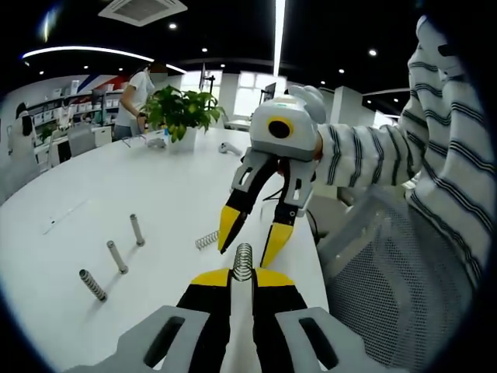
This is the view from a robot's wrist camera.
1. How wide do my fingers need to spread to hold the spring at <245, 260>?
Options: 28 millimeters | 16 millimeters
16 millimeters
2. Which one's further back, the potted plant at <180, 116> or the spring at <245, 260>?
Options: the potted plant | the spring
the potted plant
